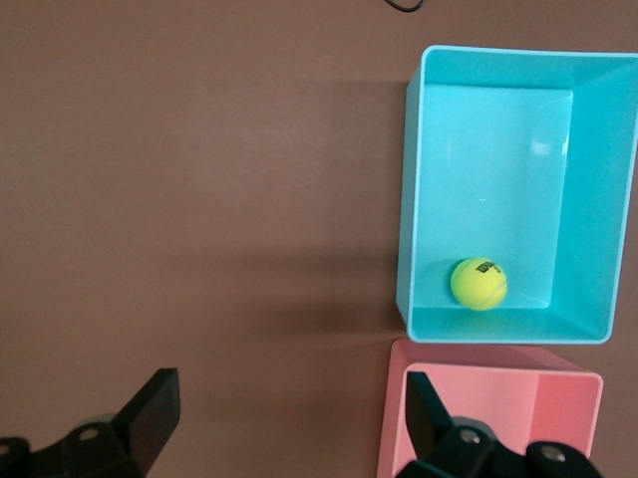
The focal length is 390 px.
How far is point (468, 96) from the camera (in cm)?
49.9
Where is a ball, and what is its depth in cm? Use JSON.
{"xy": [479, 281], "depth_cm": 48.2}
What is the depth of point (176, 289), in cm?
51.9
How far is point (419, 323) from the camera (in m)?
0.482
